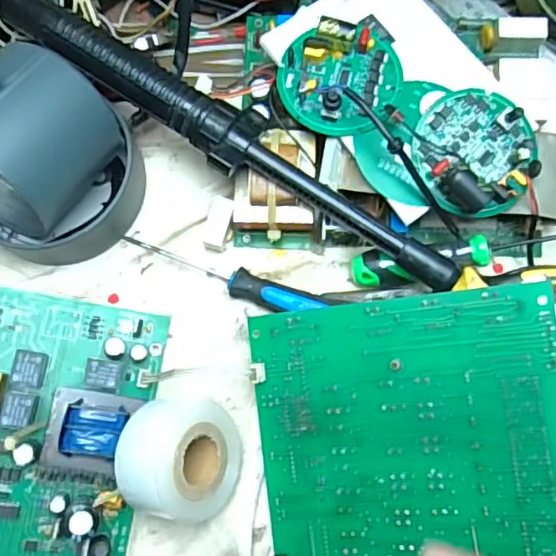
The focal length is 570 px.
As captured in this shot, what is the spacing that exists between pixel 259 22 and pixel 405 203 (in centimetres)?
16.4

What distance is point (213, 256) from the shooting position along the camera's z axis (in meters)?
0.36

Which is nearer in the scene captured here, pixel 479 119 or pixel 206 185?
pixel 479 119

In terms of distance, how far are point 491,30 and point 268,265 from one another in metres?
0.20

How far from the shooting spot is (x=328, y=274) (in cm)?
35.5

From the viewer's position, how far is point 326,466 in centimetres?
31.2

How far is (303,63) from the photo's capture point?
1.090 ft

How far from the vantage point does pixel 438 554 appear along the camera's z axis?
0.621ft

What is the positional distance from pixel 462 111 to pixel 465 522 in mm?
220

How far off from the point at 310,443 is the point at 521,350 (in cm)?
12.1

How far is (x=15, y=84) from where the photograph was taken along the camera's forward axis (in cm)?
28.2

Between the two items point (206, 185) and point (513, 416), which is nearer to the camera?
point (513, 416)

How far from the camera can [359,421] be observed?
308 mm

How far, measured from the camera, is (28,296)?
33.1 centimetres

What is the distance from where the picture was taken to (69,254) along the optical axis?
1.166ft

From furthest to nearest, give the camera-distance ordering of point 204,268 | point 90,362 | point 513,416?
point 204,268 > point 90,362 > point 513,416

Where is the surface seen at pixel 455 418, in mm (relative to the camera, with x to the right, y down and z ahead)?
(90, 72, 293)

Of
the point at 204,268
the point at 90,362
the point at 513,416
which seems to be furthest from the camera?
the point at 204,268

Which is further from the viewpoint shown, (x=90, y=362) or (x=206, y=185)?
(x=206, y=185)

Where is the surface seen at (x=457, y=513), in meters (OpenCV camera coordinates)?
(0.091, 0.120, 0.291)

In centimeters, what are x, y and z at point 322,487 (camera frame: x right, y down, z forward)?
(2.4, 11.4, 31.2)

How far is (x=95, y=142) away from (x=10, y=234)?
8.0cm

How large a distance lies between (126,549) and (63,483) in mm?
51
